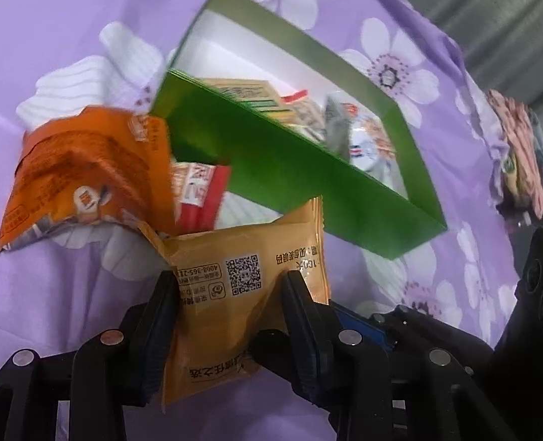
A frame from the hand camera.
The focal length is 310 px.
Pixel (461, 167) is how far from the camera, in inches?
Maybe 24.1 inches.
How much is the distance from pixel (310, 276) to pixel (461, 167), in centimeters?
Straight line: 66.0 centimeters.
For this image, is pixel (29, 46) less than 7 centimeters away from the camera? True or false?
false
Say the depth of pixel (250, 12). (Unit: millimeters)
About 271 millimeters from the camera.
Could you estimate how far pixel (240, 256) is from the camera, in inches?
About 4.5 inches from the camera.
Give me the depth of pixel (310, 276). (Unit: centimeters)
Close to 13.1 centimeters.
